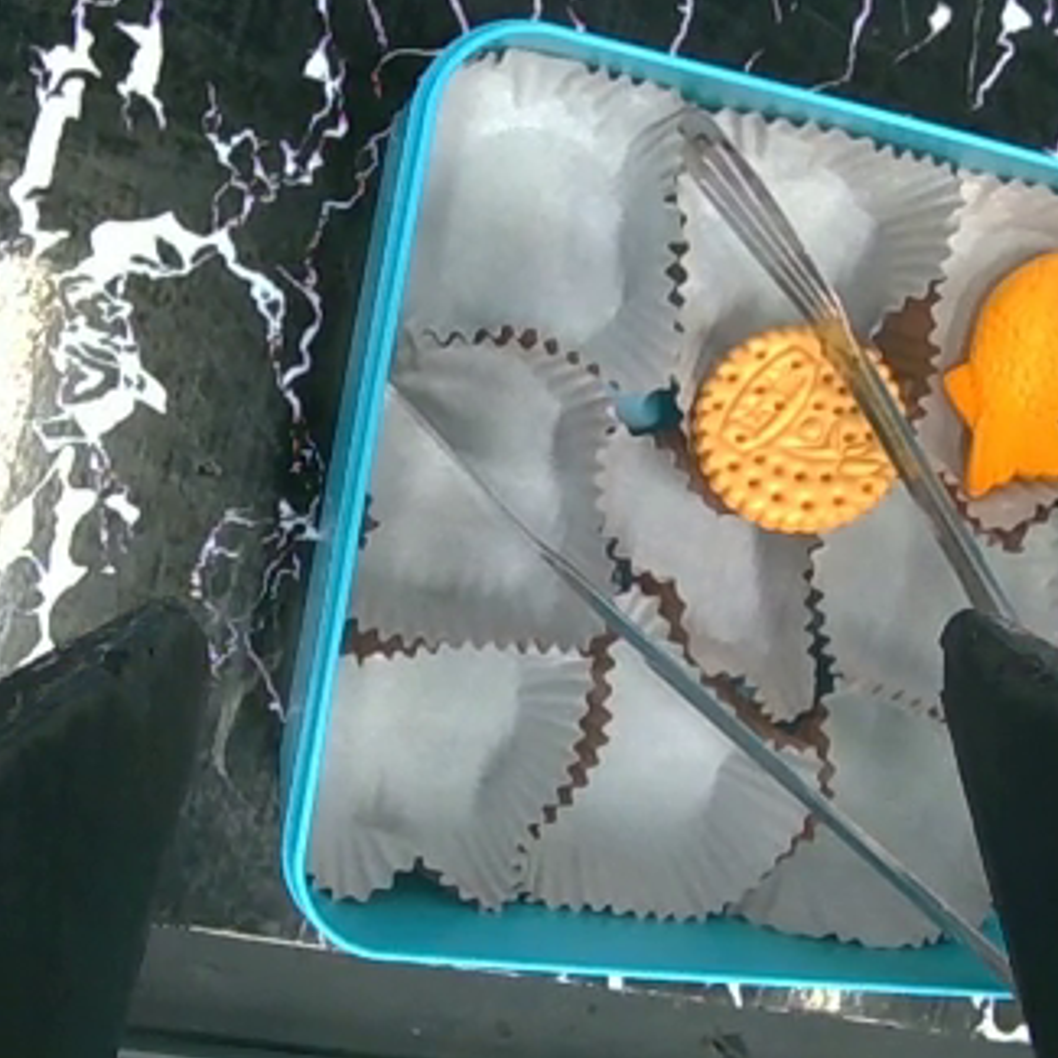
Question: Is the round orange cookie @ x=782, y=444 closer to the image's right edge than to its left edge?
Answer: Yes.

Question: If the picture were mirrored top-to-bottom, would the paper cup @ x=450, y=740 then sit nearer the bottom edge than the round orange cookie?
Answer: No.

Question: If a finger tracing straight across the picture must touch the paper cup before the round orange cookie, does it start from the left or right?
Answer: Left.

